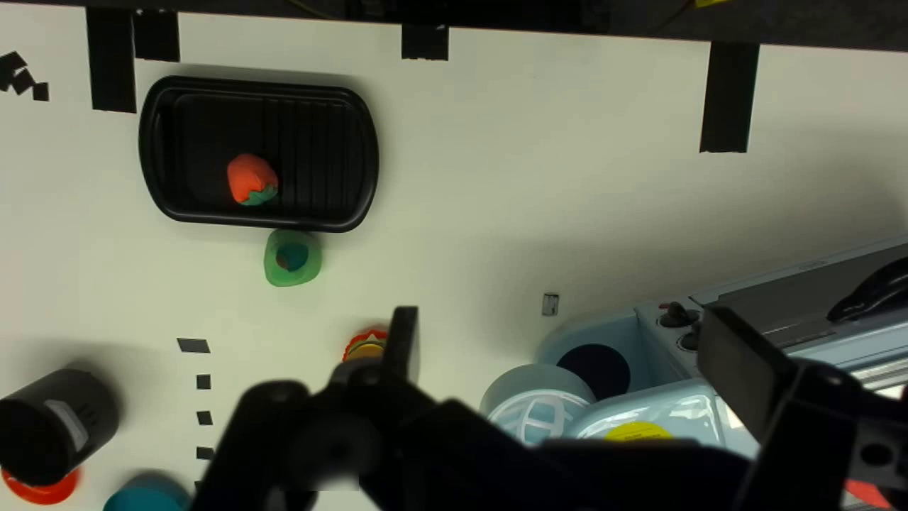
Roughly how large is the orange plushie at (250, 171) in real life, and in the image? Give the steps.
Physical size: about 5.6 cm
Edges: (246, 153), (259, 203)
Size in the image = sqrt((259 - 246)^2 + (203 - 153)^2) = 52 px
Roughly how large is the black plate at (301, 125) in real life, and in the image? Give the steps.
Physical size: about 26.0 cm
Edges: (139, 145), (377, 163)
Size in the image = sqrt((377 - 139)^2 + (163 - 145)^2) = 239 px
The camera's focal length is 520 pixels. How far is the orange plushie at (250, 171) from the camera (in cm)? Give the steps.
Depth = focal length * physical size / size in the image = 520 * 5.6 / 52 = 56.0 cm
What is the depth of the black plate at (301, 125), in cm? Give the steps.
Depth = focal length * physical size / size in the image = 520 * 26.0 / 239 = 56.6 cm
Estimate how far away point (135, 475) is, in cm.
70.1
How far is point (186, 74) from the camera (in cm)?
56.4
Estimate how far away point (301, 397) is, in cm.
10.7
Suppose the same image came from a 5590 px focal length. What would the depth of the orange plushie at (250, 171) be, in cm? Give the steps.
Depth = focal length * physical size / size in the image = 5590 * 5.6 / 52 = 602.0 cm
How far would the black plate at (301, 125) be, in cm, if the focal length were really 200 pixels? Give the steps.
Depth = focal length * physical size / size in the image = 200 * 26.0 / 239 = 21.8 cm
